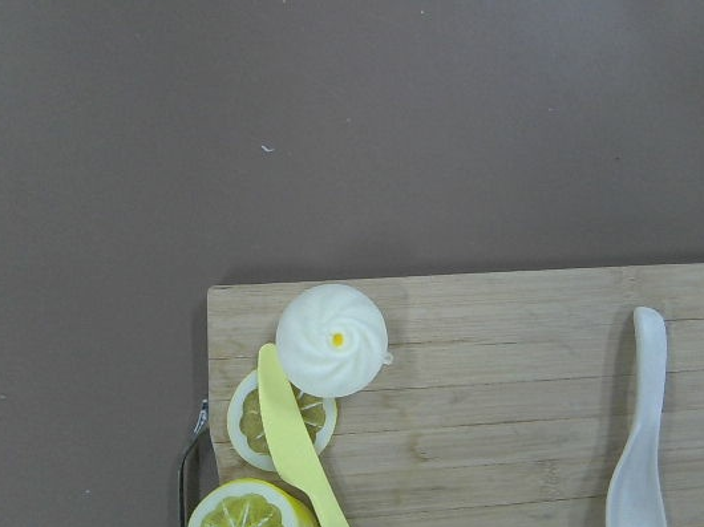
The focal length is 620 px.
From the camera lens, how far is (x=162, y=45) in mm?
371

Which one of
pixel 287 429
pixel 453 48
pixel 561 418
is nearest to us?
pixel 287 429

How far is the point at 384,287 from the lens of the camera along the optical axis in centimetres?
35.3

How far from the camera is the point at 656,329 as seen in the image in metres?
0.35

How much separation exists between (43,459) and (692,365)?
0.37 m

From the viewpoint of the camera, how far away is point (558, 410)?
0.35m

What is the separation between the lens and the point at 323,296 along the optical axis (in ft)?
1.04

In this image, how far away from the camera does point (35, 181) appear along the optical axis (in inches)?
14.01

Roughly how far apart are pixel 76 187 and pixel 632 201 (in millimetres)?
336

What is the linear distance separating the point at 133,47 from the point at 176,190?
9.1cm

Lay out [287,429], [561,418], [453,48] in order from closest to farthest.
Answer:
[287,429]
[561,418]
[453,48]

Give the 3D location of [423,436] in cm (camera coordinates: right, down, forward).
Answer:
(4.0, 9.6, 34.5)

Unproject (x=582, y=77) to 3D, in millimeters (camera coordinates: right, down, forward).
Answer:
(147, -119, 390)

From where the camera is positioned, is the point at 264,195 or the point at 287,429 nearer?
the point at 287,429

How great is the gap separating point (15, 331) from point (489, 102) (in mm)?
307

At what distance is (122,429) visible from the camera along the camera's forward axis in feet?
1.13

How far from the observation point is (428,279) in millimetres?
355

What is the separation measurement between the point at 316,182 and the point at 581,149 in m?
0.17

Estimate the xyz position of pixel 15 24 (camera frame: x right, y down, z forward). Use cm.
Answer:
(-19.7, -14.0, 36.5)

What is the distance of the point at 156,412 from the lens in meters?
0.35

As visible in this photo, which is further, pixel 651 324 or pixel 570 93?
pixel 570 93

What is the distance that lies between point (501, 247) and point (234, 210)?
0.16 metres

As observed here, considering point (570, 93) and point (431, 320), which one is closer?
point (431, 320)
